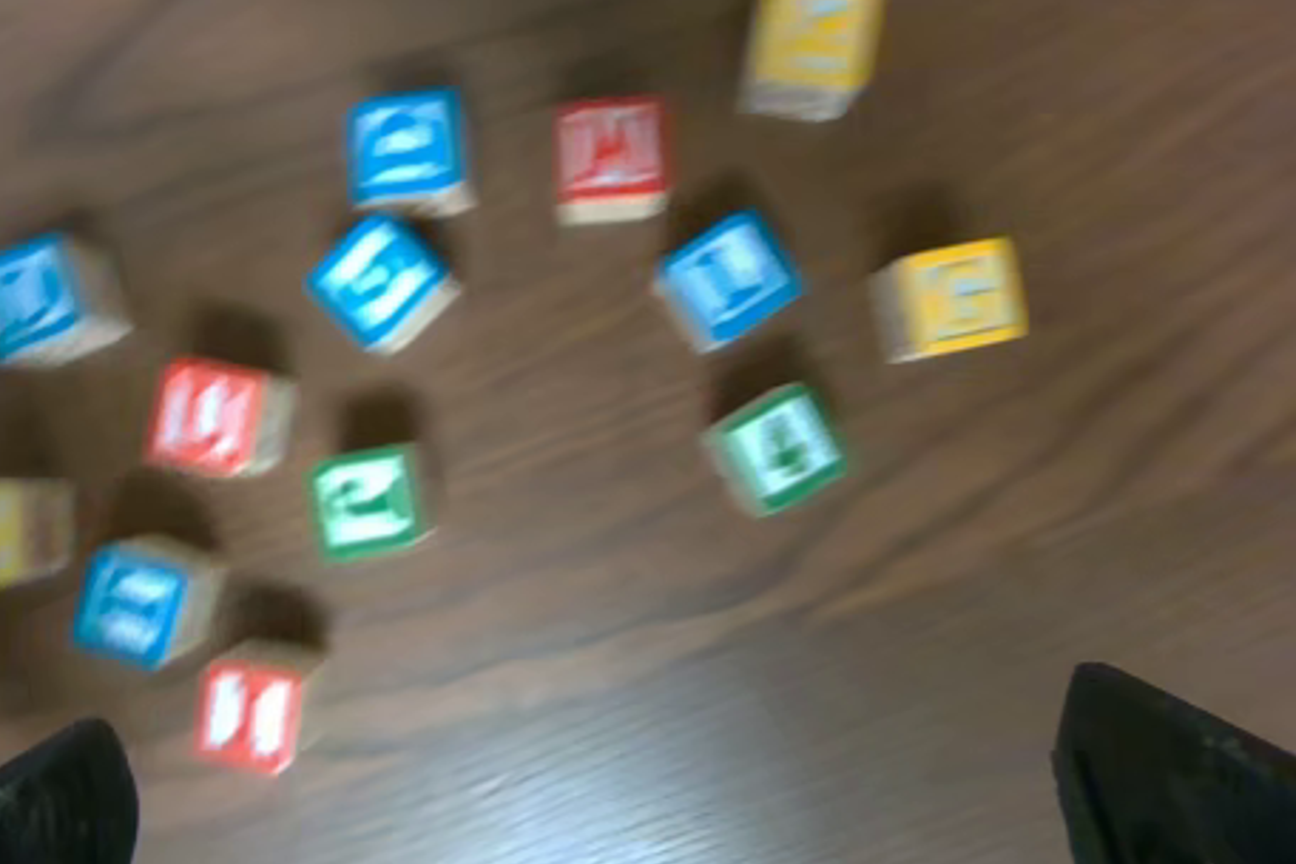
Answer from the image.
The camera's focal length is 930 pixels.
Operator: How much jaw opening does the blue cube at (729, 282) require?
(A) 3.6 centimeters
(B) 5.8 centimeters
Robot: (A)
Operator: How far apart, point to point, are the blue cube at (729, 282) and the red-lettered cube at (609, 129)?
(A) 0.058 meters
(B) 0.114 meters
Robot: (A)
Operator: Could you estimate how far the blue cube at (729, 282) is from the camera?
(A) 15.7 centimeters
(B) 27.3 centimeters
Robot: (B)
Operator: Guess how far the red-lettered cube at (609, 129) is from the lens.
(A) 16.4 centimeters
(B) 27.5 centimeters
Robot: (B)
